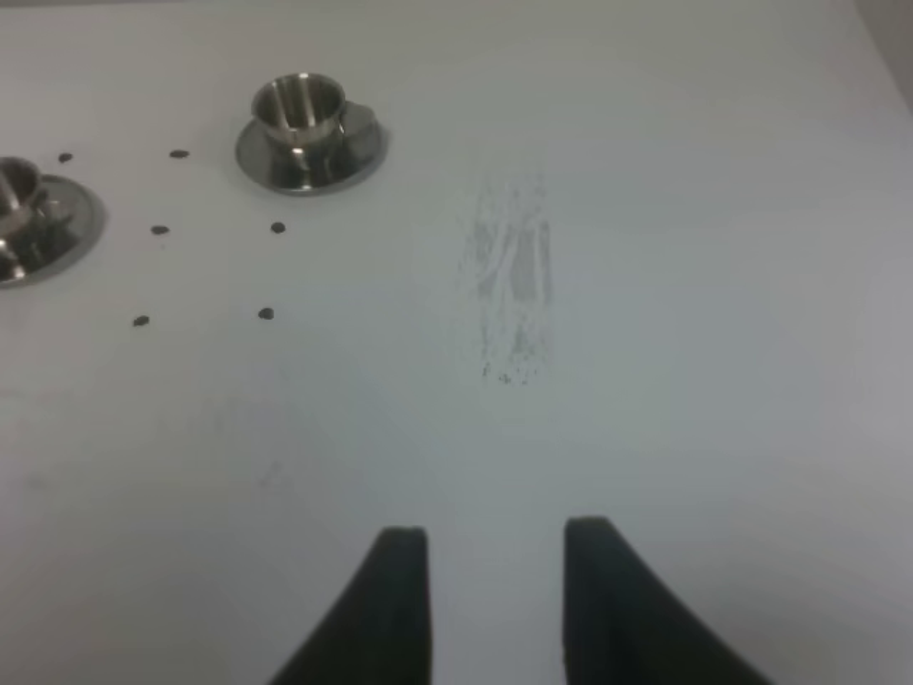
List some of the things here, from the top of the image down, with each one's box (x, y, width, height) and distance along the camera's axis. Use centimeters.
1. metal cup: [253, 73, 94, 83], 55.5 cm
2. metal saucer: [235, 101, 149, 95], 54.1 cm
3. metal saucer: [0, 176, 104, 112], 51.7 cm

